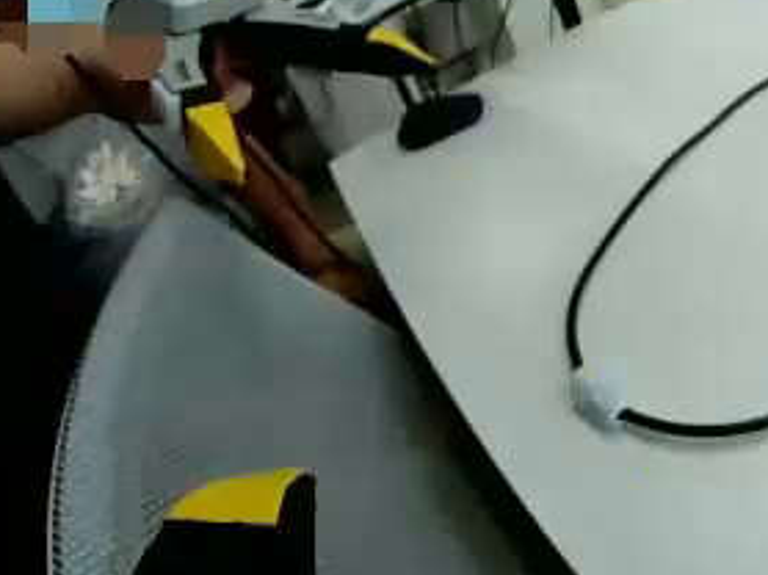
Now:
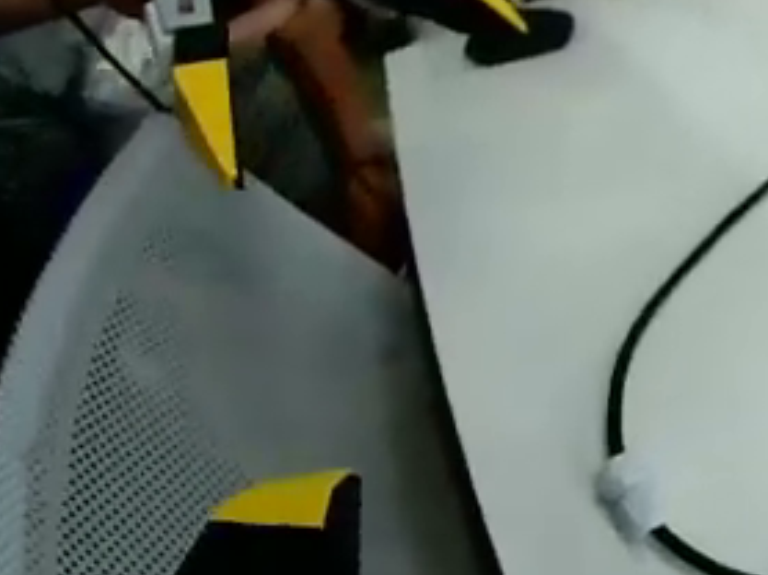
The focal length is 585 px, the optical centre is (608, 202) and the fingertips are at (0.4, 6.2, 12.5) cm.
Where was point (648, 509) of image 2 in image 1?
[613, 399]
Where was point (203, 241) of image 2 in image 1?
[225, 289]
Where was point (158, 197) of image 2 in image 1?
[184, 255]
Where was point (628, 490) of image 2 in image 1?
[594, 389]
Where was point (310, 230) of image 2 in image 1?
[304, 283]
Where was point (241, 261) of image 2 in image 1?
[257, 304]
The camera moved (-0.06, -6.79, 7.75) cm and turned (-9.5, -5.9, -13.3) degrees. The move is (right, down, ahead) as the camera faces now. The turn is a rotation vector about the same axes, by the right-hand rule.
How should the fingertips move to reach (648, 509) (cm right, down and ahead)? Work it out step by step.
Match in image 1: (613, 399)
Lens distortion: too large to triangulate
Estimated depth ~ 20.7 cm
Right of the camera ~ 1.5 cm
Down from the camera ~ 12.1 cm
From the fingertips = (right, down, depth) - fingertips = (1.5, 12.1, 20.7) - (0.4, 6.2, 12.5) = (1.1, 5.9, 8.2) cm
Between the fingers? no
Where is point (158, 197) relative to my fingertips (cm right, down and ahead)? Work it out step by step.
Match in image 1: (184, 255)
Lens distortion: too large to triangulate
Estimated depth ~ 20.7 cm
Right of the camera ~ -20.3 cm
Down from the camera ~ -0.2 cm
From the fingertips = (right, down, depth) - fingertips = (-20.3, -0.2, 20.7) - (0.4, 6.2, 12.5) = (-20.7, -6.4, 8.2) cm
Between the fingers? no
